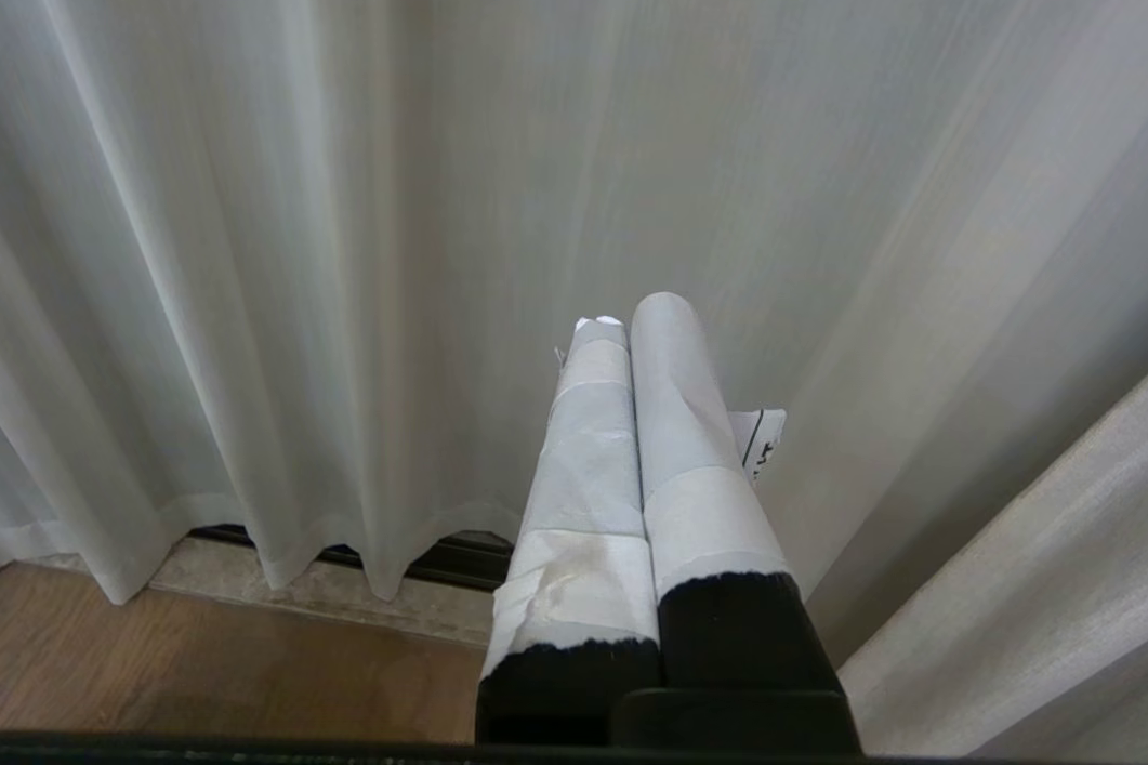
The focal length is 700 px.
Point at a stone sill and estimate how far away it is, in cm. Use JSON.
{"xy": [331, 592], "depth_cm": 98.1}
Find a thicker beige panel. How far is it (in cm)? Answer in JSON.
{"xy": [1121, 550], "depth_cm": 48.4}
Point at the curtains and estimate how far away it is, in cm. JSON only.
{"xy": [309, 258], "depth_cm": 57.6}
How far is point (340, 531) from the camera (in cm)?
95.6
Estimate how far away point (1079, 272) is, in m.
0.470
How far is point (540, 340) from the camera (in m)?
0.710
